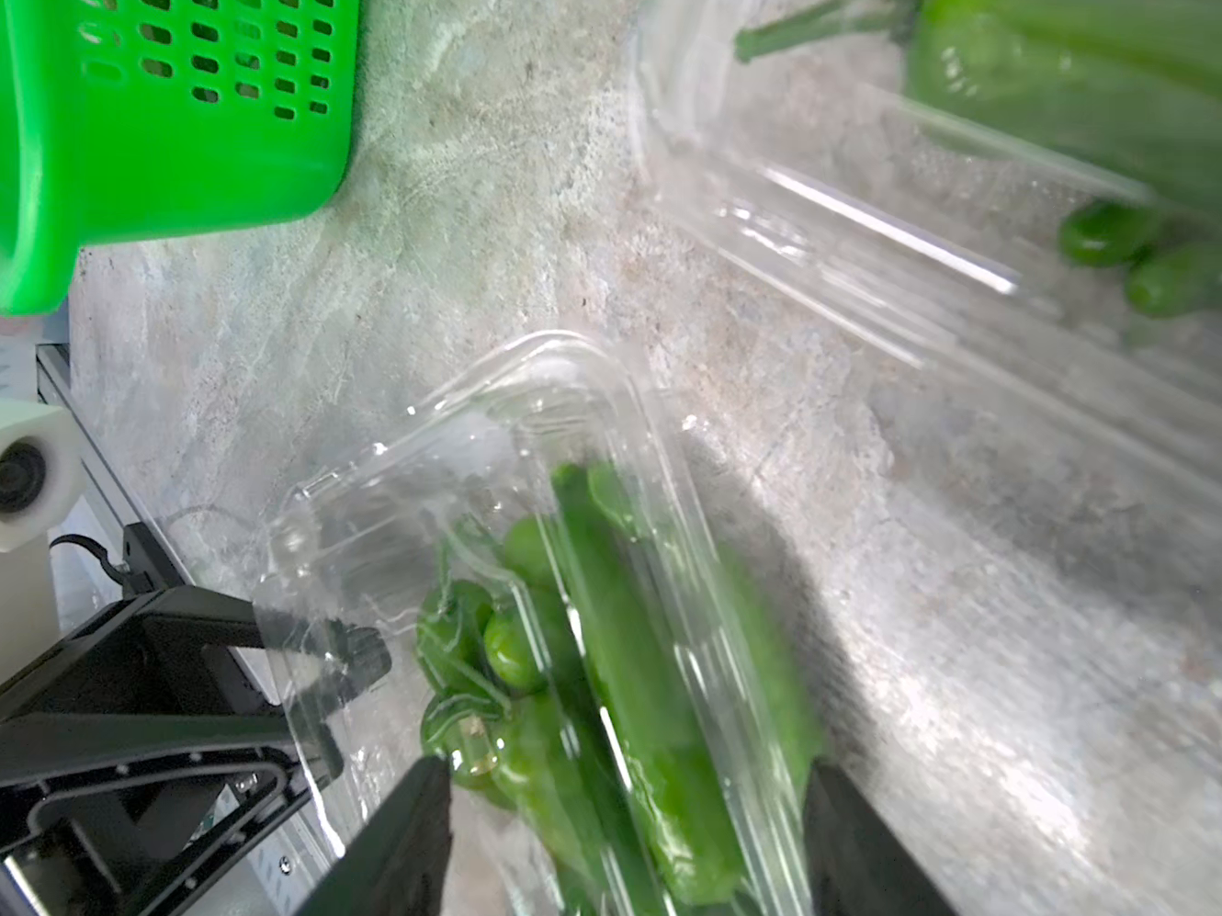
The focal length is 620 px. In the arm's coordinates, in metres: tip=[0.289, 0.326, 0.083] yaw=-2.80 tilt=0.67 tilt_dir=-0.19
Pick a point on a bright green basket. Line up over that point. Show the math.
Bright green basket: pixel (101, 45)
Spot straight below the gripper: (802, 620)
Error right in the image ~ -0.145 m
Error up in the image ~ 0.129 m
Image right, in the arm's axes = (cos(yaw), sin(yaw)) = (cos(-2.80), sin(-2.80)) = (-0.942, -0.335)
Image up, in the arm's axes = (-sin(yaw), cos(yaw)) = (0.335, -0.942)
Move = error right * image right + error up * image up = -0.145 * (-0.942, -0.335) + 0.129 * (0.335, -0.942) = (0.180, -0.073) m
New position = tip + move = (0.289, 0.326) + (0.180, -0.073) = (0.469, 0.253) m
Length of the move = sqrt(0.180**2 + (-0.073)**2) = 0.194 m
Already lined up (within 0.02 m)? 0.194 >= 0.02, so no
